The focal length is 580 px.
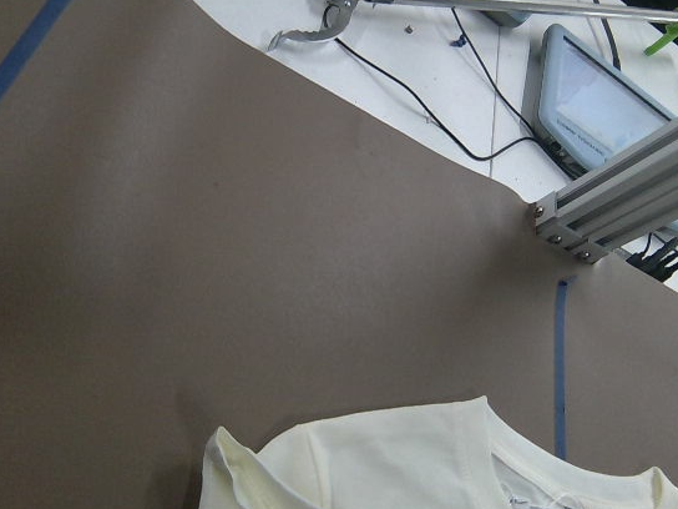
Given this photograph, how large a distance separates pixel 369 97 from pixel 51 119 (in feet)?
1.15

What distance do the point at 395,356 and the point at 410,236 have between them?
89 millimetres

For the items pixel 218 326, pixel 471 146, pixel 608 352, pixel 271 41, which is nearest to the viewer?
pixel 218 326

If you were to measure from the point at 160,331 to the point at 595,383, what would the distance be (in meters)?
0.32

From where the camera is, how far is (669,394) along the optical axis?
470mm

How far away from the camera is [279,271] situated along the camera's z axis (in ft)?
1.11

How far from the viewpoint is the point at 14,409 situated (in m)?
0.25

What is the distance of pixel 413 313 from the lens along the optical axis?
373 millimetres

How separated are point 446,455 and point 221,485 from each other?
139 millimetres

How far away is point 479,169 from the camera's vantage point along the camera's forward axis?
636 millimetres

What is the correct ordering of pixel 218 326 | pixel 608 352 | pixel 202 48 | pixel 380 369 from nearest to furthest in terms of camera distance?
pixel 218 326 < pixel 380 369 < pixel 202 48 < pixel 608 352

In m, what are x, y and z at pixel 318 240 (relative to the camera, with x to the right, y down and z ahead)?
(-0.013, -0.009, 0.360)

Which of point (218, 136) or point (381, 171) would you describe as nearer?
point (218, 136)

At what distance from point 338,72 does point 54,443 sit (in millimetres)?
442

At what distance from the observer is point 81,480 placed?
24.9 cm

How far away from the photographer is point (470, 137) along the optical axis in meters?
0.65

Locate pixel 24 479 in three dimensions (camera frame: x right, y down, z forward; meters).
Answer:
(-0.128, 0.092, 0.240)

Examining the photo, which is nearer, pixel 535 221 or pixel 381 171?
pixel 381 171

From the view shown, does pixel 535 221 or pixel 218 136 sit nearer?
pixel 218 136

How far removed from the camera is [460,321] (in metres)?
0.39

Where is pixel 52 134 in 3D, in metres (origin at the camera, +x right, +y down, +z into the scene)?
(-0.149, -0.063, 0.304)

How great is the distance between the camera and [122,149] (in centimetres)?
32.0

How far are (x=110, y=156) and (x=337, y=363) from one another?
0.553 ft
